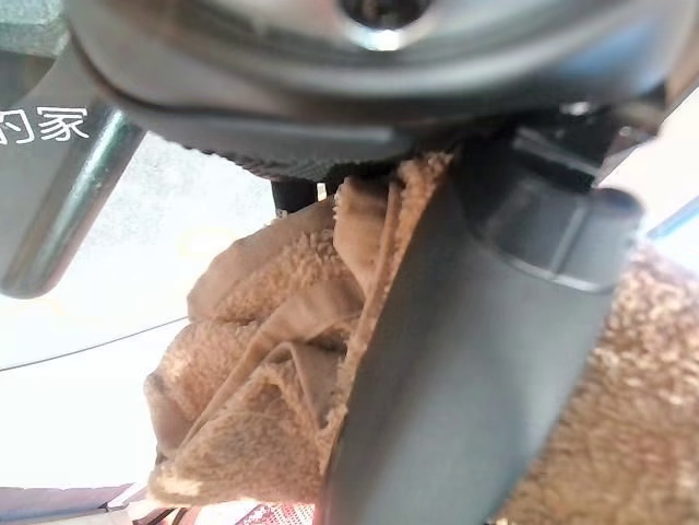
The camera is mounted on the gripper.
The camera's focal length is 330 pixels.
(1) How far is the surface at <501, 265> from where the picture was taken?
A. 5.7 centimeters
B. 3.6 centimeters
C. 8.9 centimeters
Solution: A
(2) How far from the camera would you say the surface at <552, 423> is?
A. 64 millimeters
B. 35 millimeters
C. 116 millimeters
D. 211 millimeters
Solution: A
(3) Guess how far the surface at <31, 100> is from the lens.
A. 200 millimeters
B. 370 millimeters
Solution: A
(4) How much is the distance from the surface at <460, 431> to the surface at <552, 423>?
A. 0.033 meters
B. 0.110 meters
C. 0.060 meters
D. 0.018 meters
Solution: D
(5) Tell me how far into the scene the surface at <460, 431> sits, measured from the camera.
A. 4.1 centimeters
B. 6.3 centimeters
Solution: B
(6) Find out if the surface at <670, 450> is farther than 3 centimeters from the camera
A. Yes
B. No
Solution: A
